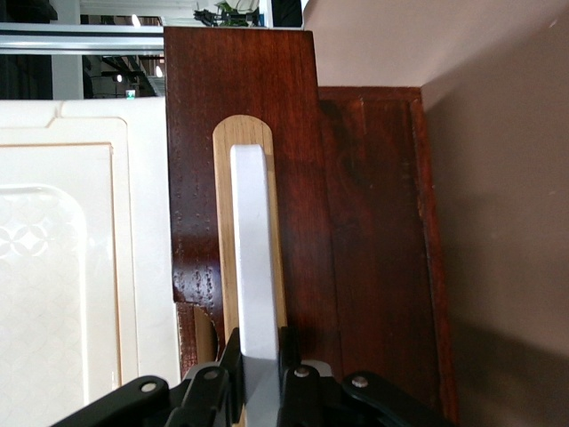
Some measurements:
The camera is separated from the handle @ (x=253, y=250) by 0.143 m.
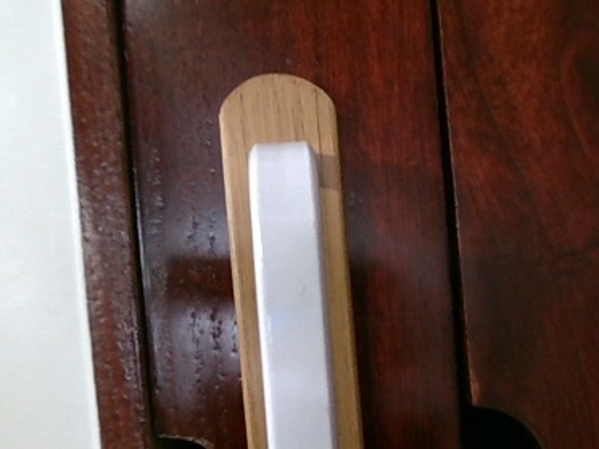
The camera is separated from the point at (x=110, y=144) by 0.168 m.
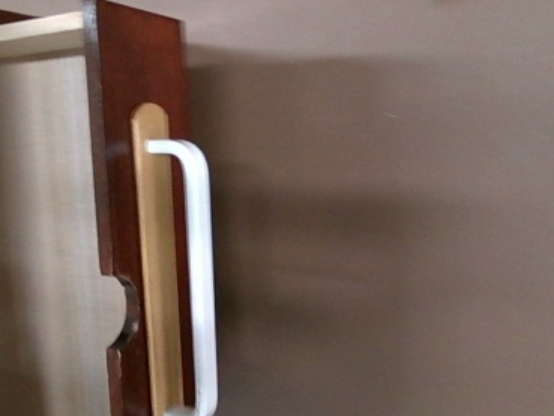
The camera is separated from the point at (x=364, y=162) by 0.430 m.
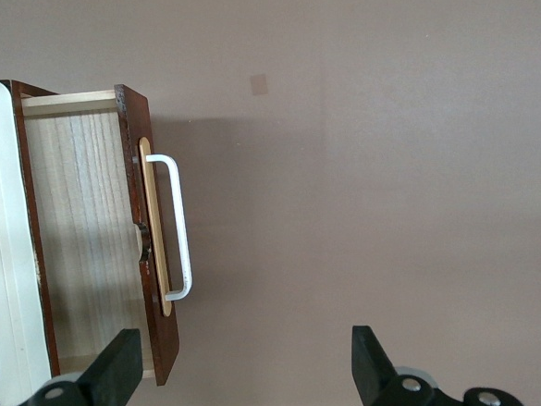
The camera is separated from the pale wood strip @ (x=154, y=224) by 0.408 m.
